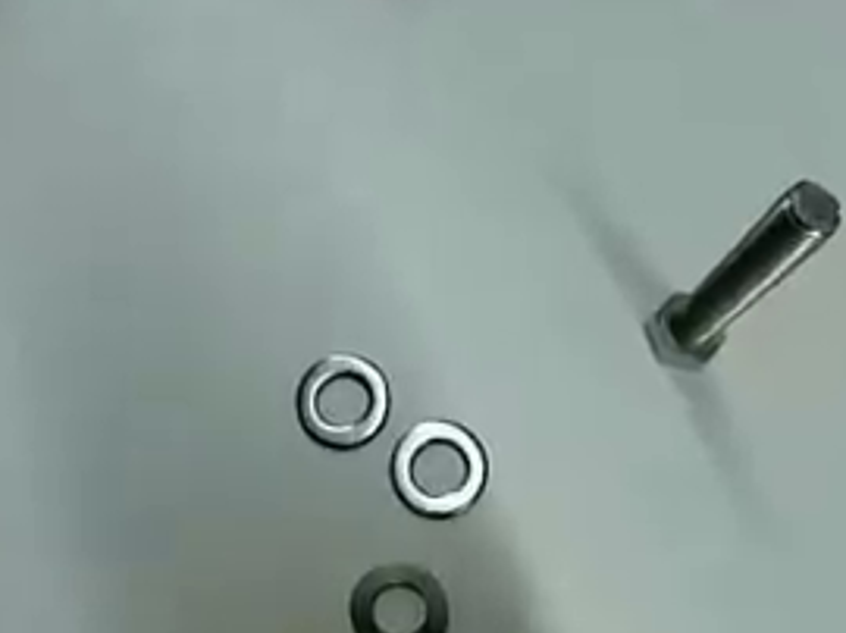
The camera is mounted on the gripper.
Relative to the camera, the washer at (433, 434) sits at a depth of 13.4 centimetres.
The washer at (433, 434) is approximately 1.9 centimetres in width.
